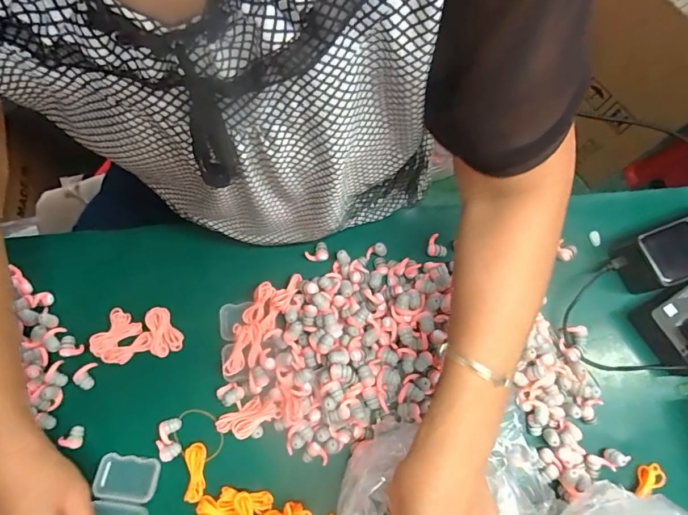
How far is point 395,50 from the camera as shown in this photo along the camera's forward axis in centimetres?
21.6

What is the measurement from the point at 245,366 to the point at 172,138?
0.23 metres

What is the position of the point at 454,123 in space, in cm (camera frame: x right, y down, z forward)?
(6.5, -7.9, 25.5)

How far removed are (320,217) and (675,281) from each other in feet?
1.09

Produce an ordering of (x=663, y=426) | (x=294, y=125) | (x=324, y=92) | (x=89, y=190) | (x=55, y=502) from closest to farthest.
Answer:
(x=324, y=92) < (x=294, y=125) < (x=55, y=502) < (x=663, y=426) < (x=89, y=190)

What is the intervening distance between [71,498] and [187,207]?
0.26 meters

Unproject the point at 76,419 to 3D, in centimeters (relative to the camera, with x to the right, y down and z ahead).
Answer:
(-25.9, 15.8, 41.8)

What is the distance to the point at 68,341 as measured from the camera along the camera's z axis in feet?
1.42

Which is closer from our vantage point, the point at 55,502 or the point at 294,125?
the point at 294,125

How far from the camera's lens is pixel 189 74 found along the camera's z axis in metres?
0.23

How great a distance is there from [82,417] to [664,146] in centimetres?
143.4

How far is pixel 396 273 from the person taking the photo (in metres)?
0.44

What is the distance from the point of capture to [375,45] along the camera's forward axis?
22.2cm

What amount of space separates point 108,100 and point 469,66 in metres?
0.21

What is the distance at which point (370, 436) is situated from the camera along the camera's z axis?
40.1cm

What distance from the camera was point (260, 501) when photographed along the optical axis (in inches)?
15.64

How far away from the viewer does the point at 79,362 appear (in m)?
0.44

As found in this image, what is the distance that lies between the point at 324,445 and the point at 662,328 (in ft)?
1.11

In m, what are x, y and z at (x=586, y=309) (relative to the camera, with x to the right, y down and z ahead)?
(0.256, 0.056, 0.457)

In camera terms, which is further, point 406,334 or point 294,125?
point 406,334

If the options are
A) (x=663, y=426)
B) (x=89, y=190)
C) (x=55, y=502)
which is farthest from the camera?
(x=89, y=190)

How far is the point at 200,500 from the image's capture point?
398mm

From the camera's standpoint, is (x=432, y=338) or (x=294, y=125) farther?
(x=432, y=338)
